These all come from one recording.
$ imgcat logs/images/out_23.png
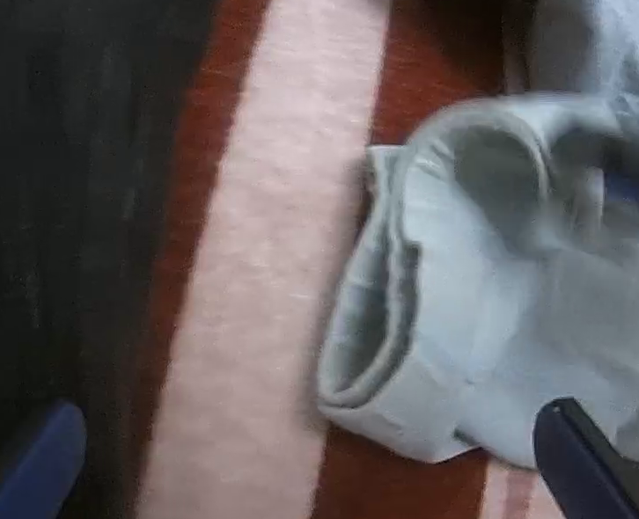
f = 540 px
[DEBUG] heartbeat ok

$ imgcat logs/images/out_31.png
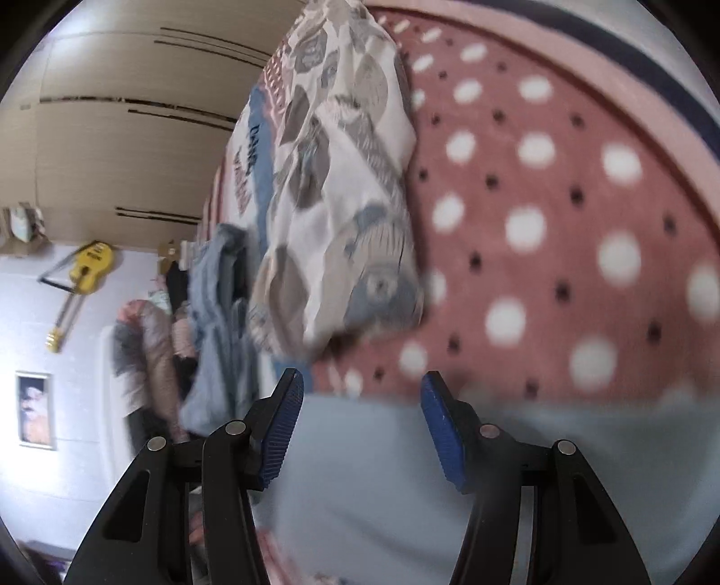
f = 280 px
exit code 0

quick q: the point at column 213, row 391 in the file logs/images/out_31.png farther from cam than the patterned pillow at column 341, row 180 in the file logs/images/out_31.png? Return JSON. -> {"answer": true}
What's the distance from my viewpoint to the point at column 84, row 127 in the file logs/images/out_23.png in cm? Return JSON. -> {"answer_cm": 13.6}
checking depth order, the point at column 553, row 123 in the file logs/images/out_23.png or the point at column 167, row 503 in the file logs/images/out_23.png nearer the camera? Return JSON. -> {"answer": "point at column 167, row 503 in the file logs/images/out_23.png"}
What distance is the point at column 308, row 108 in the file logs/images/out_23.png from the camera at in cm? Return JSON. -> {"answer_cm": 22.3}
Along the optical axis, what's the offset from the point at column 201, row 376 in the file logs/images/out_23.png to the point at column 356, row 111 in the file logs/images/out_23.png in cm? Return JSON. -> {"answer_cm": 5.7}
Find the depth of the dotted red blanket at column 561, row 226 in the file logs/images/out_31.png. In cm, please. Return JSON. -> {"answer_cm": 9.5}
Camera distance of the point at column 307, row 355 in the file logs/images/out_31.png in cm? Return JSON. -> {"answer_cm": 21.1}
